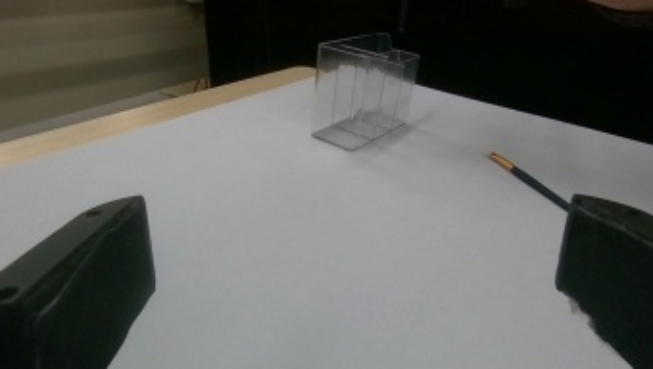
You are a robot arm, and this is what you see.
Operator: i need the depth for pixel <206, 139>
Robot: roughly 43 centimeters
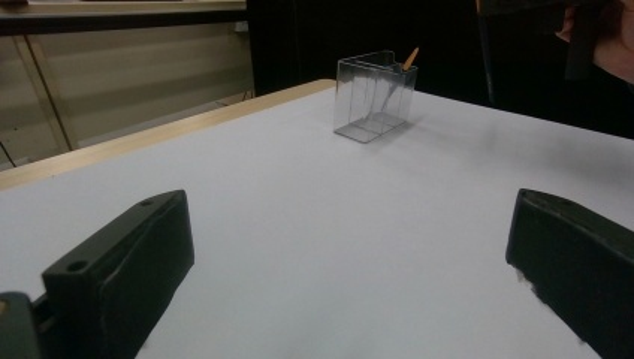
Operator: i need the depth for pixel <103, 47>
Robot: roughly 129 centimeters
